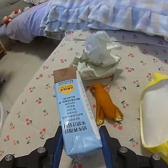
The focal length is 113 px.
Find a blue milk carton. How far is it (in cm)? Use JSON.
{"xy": [74, 110], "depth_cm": 11.3}
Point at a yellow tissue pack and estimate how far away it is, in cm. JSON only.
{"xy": [167, 116], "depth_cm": 9.7}
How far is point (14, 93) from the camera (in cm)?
72.5
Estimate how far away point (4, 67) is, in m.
1.016
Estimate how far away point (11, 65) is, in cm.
97.1
